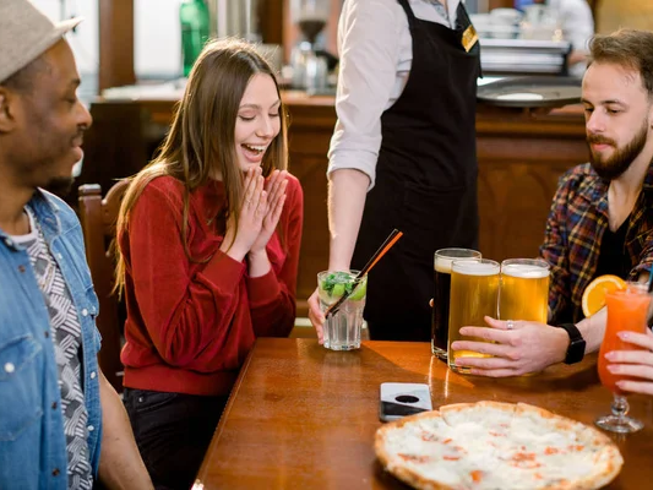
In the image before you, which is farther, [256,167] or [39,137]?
[256,167]

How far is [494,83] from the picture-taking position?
10.1 ft

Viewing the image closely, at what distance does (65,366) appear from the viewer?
1.34m

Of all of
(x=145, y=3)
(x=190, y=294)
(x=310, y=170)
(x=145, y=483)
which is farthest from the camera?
(x=145, y=3)

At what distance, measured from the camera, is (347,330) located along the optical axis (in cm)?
159

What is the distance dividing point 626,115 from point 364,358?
2.74 ft

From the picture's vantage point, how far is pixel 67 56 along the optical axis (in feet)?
3.91

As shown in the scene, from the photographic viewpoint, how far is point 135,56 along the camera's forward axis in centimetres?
429

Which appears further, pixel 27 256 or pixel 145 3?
pixel 145 3

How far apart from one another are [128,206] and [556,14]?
4082 millimetres

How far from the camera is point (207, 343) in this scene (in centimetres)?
176

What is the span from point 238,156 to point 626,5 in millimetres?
5195

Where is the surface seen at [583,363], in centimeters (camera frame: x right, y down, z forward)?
(48, 22, 156)

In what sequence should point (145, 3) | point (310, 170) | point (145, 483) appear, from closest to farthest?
point (145, 483), point (310, 170), point (145, 3)

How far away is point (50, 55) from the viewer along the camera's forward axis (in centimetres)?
117

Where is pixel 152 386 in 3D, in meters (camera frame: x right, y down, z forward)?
(-0.37, 0.30, 1.76)

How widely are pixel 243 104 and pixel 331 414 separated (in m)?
0.79

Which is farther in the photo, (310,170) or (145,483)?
(310,170)

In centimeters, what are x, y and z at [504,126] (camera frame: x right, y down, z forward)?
(66, -44, 312)

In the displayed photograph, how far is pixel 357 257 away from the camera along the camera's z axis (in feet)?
7.67

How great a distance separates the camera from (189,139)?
1844 millimetres

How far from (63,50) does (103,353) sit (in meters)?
1.02

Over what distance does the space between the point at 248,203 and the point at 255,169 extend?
0.08m
